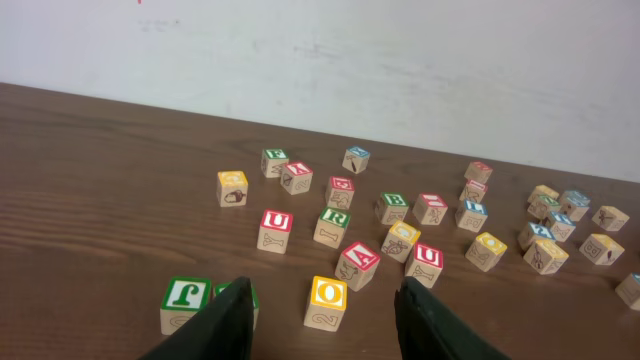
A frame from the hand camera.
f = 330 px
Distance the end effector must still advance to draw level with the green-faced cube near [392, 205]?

28.0 centimetres

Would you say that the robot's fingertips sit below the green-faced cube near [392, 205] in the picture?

yes

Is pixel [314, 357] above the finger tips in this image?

no

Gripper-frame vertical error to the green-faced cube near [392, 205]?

down by 13.4 centimetres

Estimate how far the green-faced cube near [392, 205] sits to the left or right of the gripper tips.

right by 8.8 centimetres

